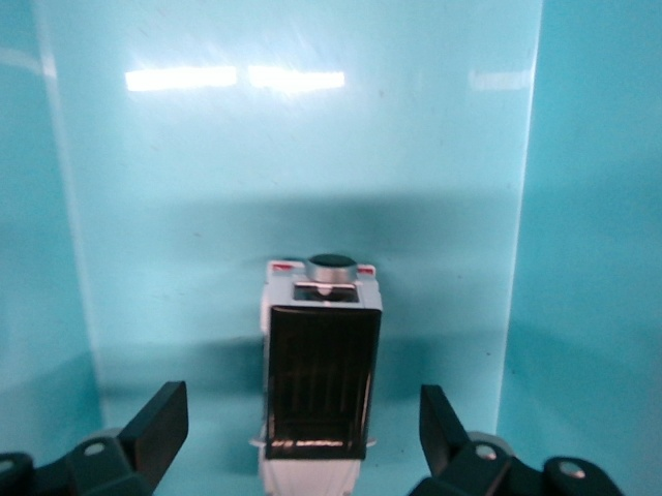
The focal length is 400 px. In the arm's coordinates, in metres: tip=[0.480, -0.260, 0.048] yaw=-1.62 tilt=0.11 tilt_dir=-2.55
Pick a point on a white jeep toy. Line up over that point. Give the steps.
White jeep toy: pixel (319, 372)
Spot straight below the gripper: (307, 395)
Error right in the picture ≈ 0.005 m
Error up in the picture ≈ 0.012 m
Picture right, in the arm's axes = (cos(yaw), sin(yaw)) = (cos(-1.62), sin(-1.62)) = (-0.049, -0.999)
Picture up, in the arm's axes = (-sin(yaw), cos(yaw)) = (0.999, -0.049)
Move = error right × picture right + error up × picture up = 0.005 × (-0.049, -0.999) + 0.012 × (0.999, -0.049) = (0.012, -0.006) m
Goal = tip + move = (0.480, -0.260) + (0.012, -0.006) = (0.492, -0.266) m
Length of the move = √(0.012² + (-0.006)²) = 0.013 m
Already lined up (within 0.02 m)? 0.013 < 0.02, so yes
